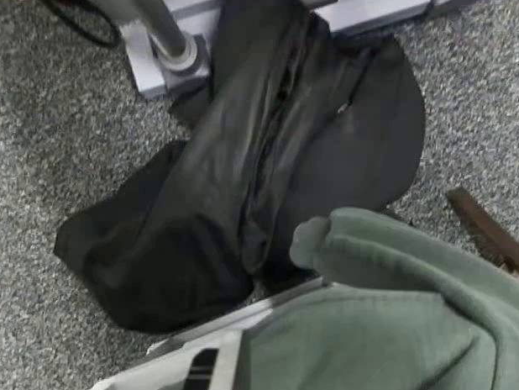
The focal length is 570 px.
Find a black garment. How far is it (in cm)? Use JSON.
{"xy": [267, 172], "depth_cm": 80.6}
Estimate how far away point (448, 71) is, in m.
0.976
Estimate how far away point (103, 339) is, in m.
1.018
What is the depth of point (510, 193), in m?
0.989
